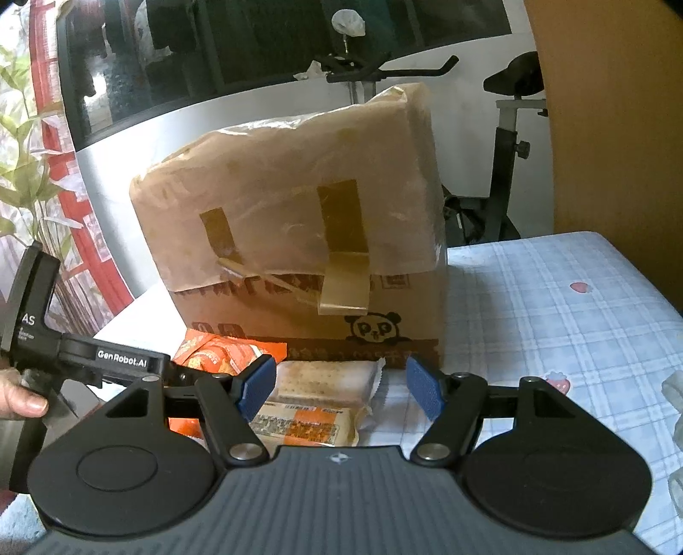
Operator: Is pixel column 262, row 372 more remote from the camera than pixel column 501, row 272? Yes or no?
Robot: No
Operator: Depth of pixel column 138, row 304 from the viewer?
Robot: 58.7 cm
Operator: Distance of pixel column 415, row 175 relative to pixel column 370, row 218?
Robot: 4.3 cm
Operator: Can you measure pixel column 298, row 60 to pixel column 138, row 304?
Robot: 146.3 cm
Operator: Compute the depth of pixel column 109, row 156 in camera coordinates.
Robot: 91.5 cm
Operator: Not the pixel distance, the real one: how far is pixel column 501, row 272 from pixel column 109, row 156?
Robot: 130.9 cm
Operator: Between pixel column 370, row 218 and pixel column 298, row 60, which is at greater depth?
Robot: Pixel column 298, row 60
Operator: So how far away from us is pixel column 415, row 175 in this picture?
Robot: 19.0 cm
